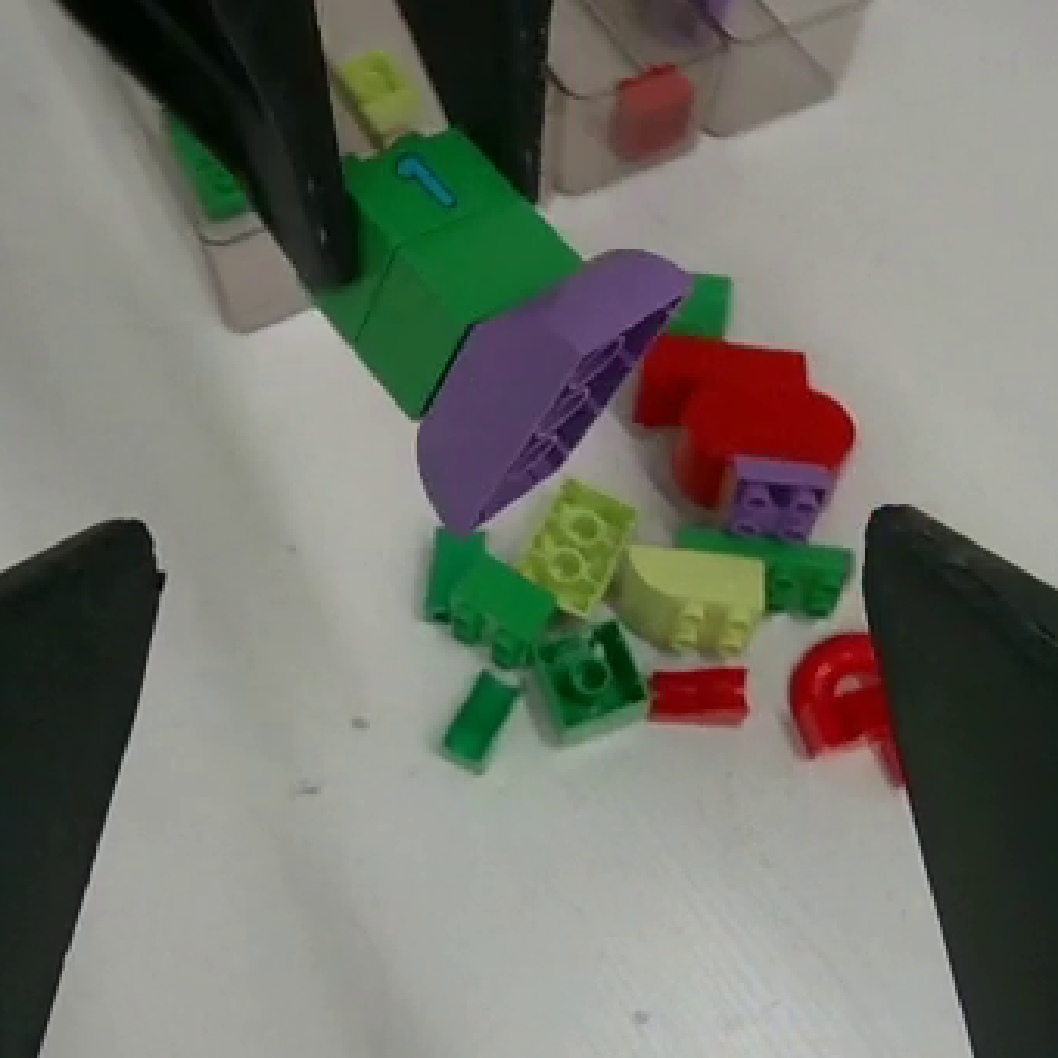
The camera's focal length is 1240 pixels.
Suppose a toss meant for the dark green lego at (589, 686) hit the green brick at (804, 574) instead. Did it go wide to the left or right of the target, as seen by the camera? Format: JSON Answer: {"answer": "right"}
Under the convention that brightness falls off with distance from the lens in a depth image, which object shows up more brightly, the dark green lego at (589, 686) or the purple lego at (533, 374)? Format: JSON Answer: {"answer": "the purple lego"}
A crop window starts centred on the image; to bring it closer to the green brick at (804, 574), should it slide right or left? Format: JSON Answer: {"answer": "right"}
